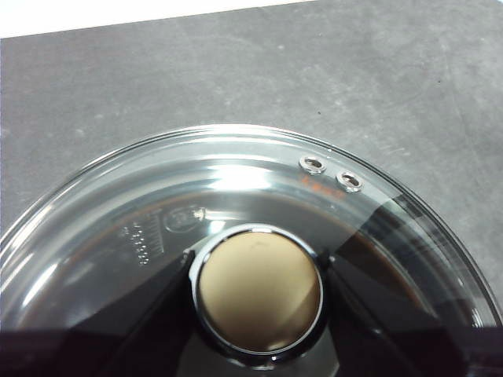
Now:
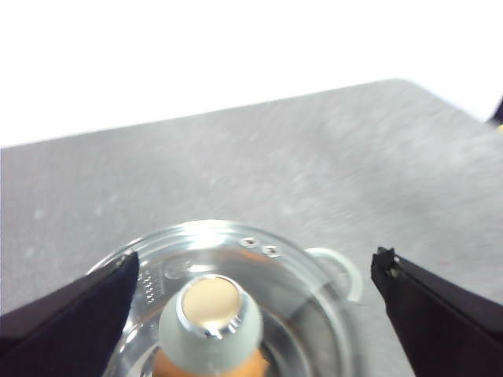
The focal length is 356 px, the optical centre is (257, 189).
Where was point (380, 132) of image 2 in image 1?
[441, 49]
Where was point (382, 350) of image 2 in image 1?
hidden
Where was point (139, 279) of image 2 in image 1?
[125, 234]
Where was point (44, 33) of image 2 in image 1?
out of view
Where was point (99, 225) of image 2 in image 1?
[81, 150]
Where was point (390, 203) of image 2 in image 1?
[458, 140]
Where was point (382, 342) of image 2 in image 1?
hidden
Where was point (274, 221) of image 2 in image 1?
hidden
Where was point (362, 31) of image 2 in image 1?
out of view
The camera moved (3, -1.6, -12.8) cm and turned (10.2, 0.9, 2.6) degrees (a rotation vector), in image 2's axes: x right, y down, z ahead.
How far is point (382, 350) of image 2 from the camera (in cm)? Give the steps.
Same point in image 1: hidden, so can't triangulate
Estimated depth ≈ 41.6 cm
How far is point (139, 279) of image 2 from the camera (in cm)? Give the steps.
Same point in image 1: (125, 234)
Lens distortion: small
Corrected for the turn = (125, 234) rotated by (-10.2, -0.9, -2.6) degrees = (117, 308)
Disparity in y = 308 - 279 = 29 px
Pixels from centre = 308 - 189 = 119 px
Depth = (focal length × move down - pixels from centre × move ahead) / disparity = (356 × (-1.6) - 119 × (-12.8)) / 29 = (-569.6 - (-1523.2)) / 29 = 953.6 / 29 = 32.9 cm
